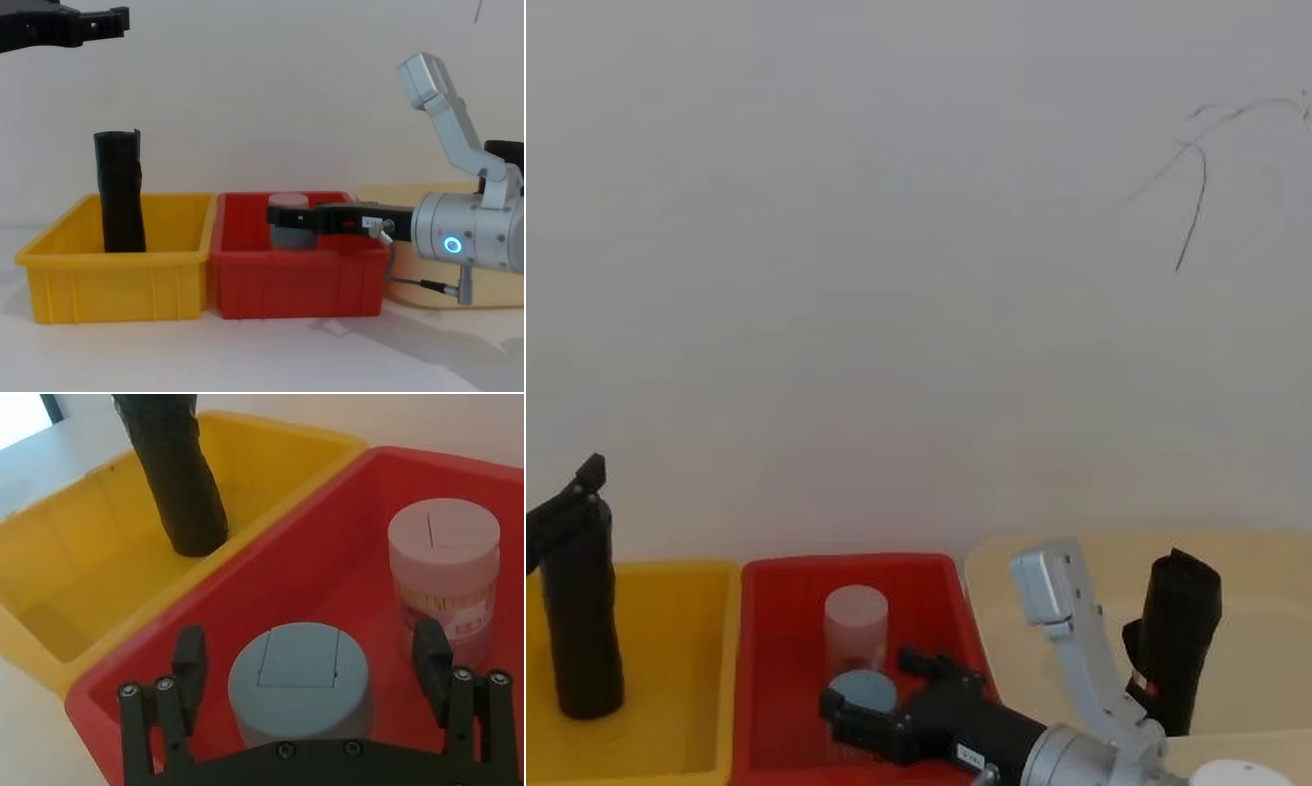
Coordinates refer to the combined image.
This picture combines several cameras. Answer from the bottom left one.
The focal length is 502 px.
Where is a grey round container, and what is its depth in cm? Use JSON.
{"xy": [297, 679], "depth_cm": 17.2}
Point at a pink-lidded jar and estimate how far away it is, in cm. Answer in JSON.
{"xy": [445, 562], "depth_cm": 21.1}
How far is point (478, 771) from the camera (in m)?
0.104
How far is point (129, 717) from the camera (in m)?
0.139
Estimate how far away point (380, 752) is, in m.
0.109
